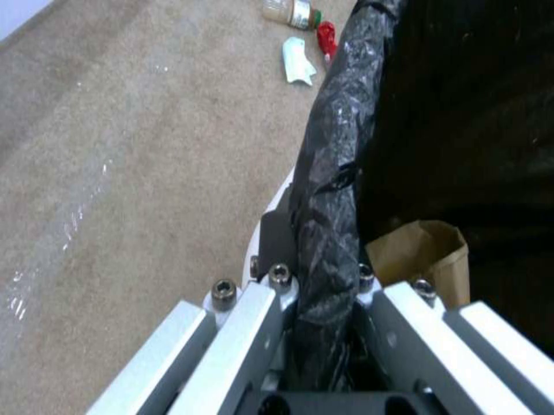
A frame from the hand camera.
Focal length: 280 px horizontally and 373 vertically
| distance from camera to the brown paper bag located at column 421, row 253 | 0.25 m |
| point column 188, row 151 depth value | 0.55 m |
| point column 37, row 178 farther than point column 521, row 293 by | 0.24 m |
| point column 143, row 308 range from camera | 0.42 m |
